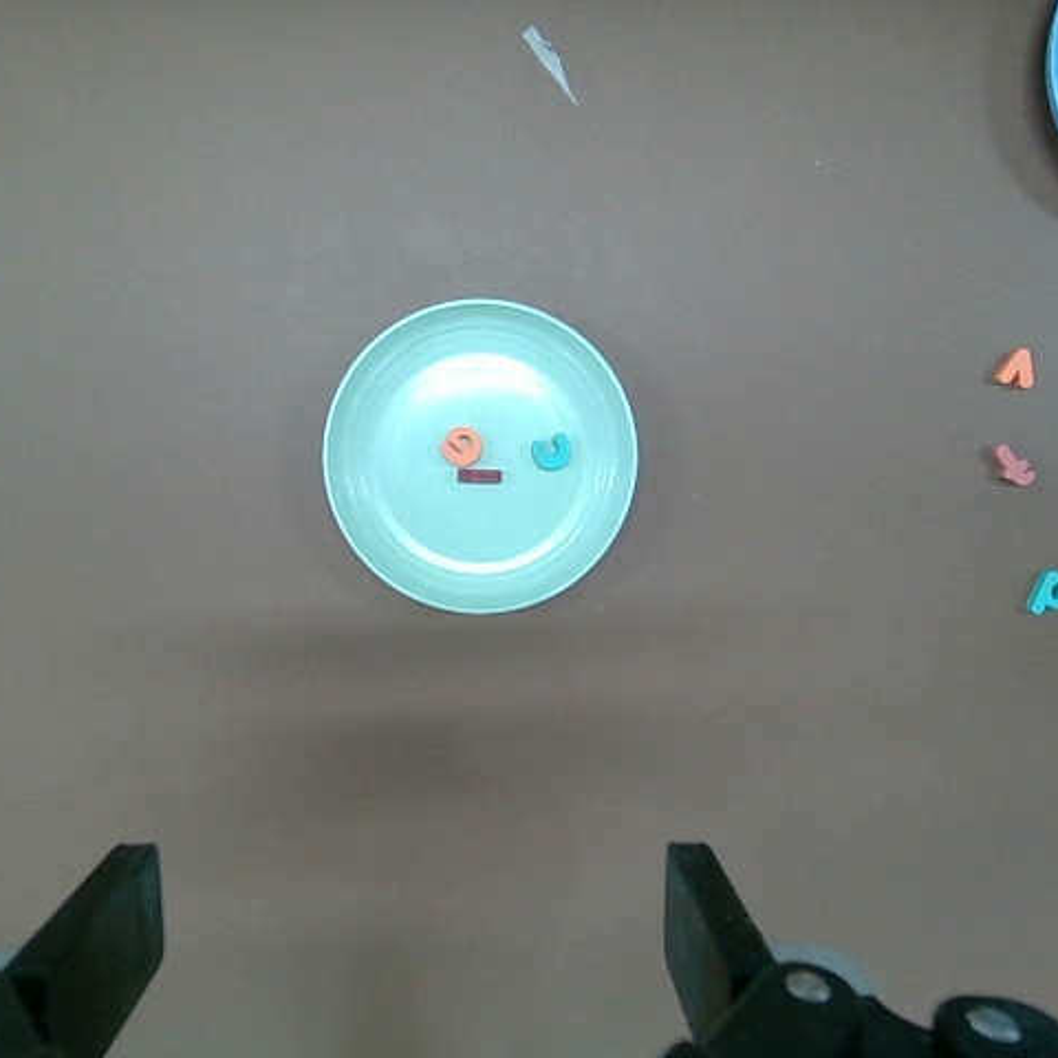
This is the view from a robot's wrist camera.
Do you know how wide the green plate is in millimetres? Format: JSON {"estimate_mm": 196}
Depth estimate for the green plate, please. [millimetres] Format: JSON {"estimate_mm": 546}
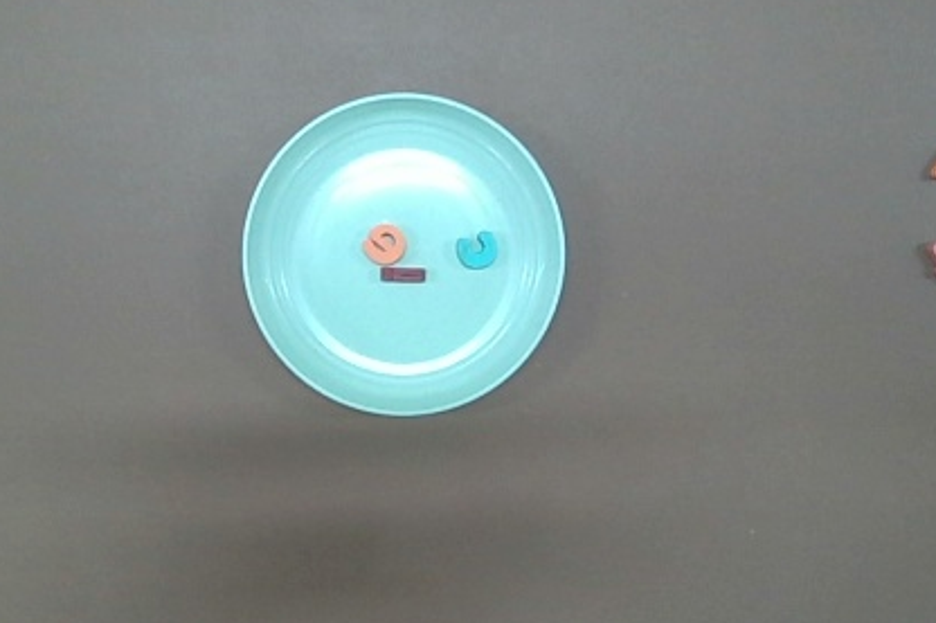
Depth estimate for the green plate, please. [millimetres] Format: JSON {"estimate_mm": 544}
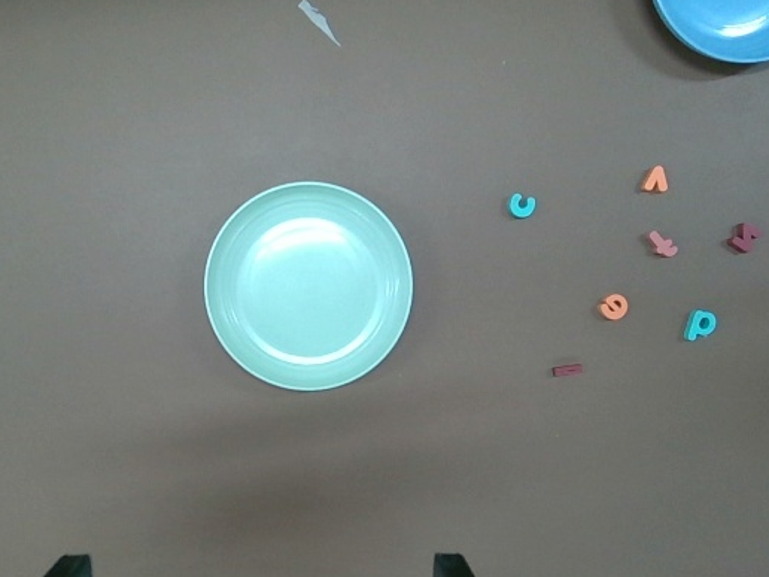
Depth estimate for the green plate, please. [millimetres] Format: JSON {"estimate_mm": 564}
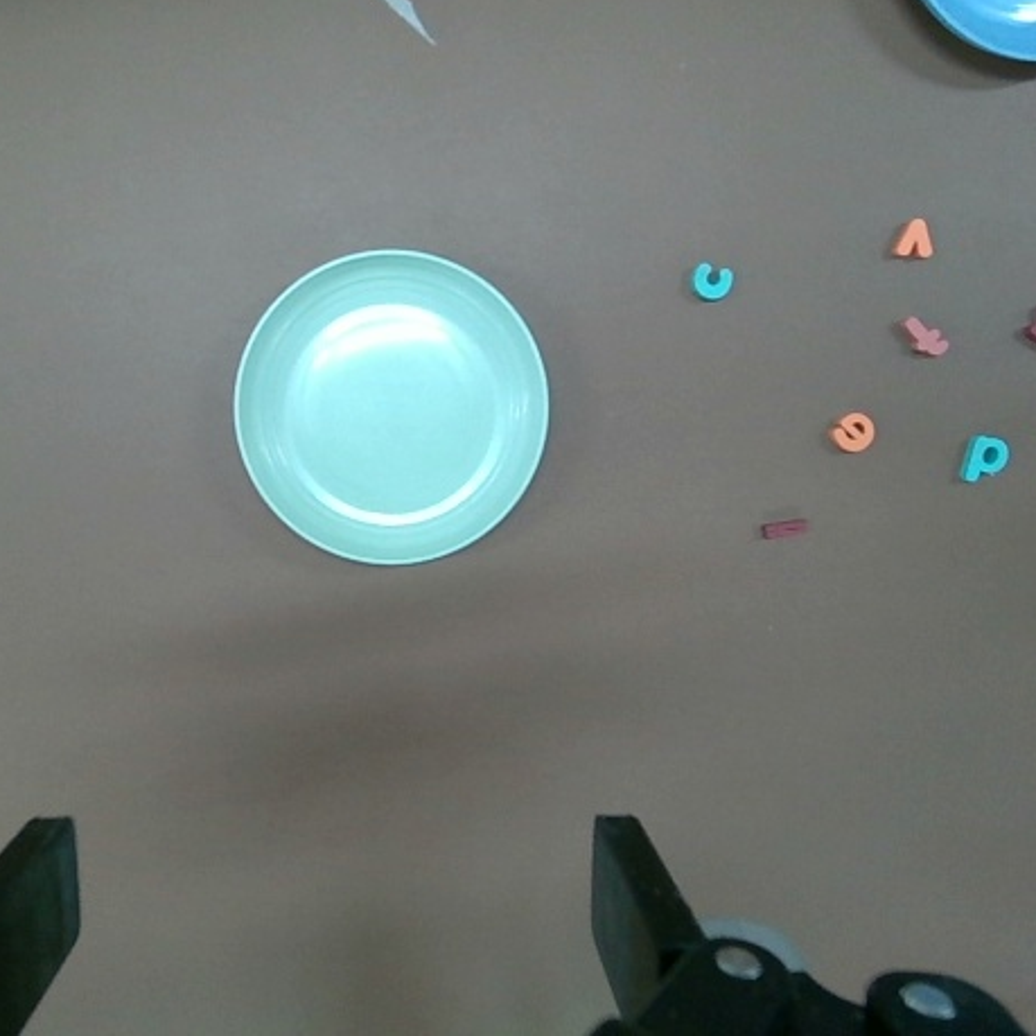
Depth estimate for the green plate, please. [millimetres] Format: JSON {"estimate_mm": 565}
